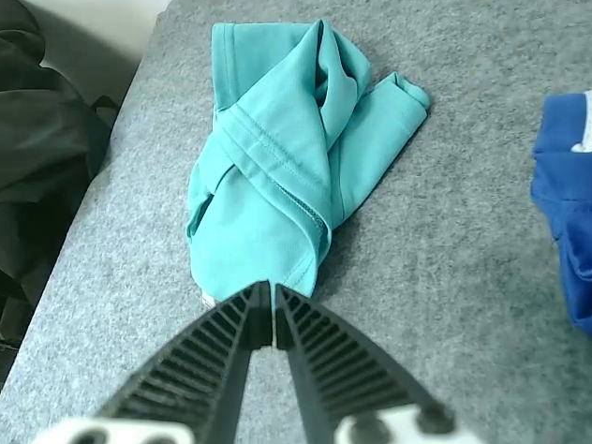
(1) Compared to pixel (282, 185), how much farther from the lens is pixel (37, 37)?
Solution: 0.260 m
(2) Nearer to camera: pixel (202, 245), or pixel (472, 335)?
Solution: pixel (472, 335)
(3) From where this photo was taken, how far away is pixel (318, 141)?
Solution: 0.257 m
